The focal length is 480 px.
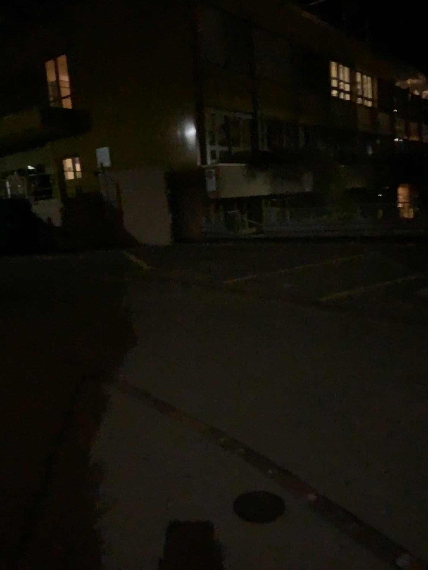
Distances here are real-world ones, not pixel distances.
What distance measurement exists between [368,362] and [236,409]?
1.52 m

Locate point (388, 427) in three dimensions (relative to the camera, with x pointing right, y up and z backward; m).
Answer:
(1.17, -1.00, -3.19)

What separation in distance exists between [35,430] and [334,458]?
6.85ft

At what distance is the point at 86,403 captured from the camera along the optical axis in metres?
3.88

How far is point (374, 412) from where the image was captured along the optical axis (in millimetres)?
3430

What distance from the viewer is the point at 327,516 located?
2.33 m

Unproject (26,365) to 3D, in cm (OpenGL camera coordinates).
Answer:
(-189, -88, -482)

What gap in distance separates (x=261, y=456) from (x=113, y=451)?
941 mm

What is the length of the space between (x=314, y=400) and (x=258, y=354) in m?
1.23

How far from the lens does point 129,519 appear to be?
7.81 feet

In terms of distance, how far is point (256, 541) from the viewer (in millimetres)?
2205

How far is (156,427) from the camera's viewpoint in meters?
3.38

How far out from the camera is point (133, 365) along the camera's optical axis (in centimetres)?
473

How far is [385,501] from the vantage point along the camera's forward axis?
7.99 ft

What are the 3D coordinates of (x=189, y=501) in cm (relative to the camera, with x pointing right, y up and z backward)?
(-12, -117, -250)

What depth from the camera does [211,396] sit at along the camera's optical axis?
388 cm
